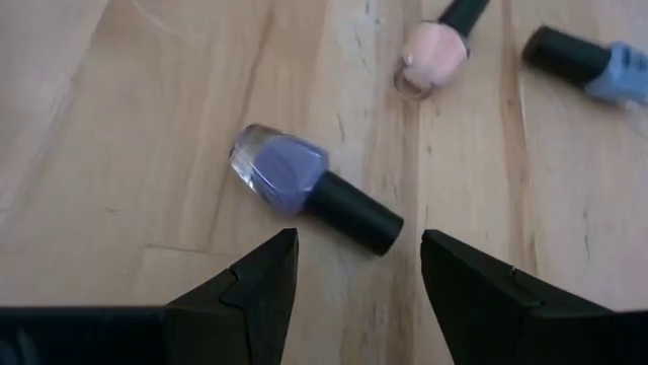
If this photo were rotated 90 degrees clockwise, would the pale pink nail polish bottle near column 435, row 50 be above or below the purple nail polish bottle near column 279, row 163?
(A) above (B) below
Answer: B
With image x growing to the right, if the target is the purple nail polish bottle near column 279, row 163 and the gripper is at the pale pink nail polish bottle near column 435, row 50, is the error (target x minus gripper x) negative or positive?
(A) negative (B) positive
Answer: A
